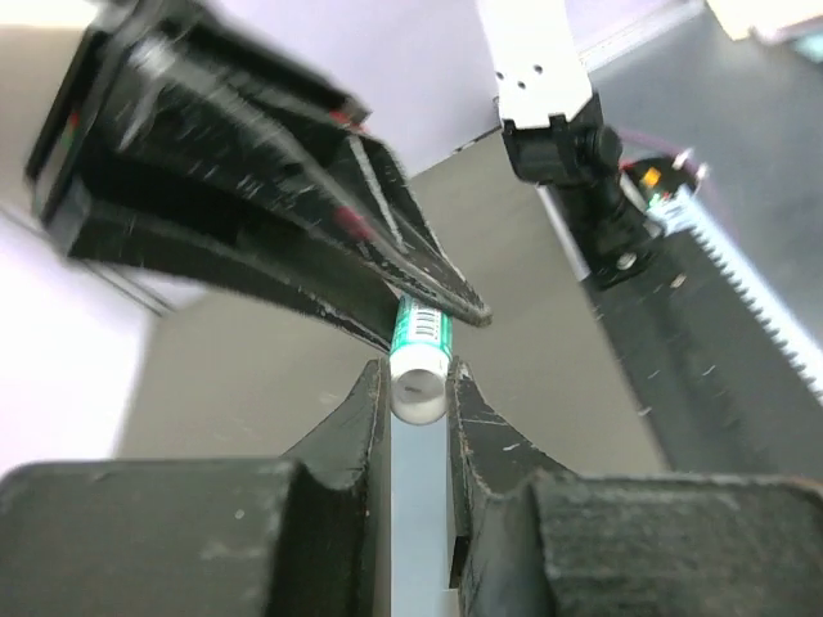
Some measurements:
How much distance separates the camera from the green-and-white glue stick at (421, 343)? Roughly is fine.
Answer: 14 centimeters
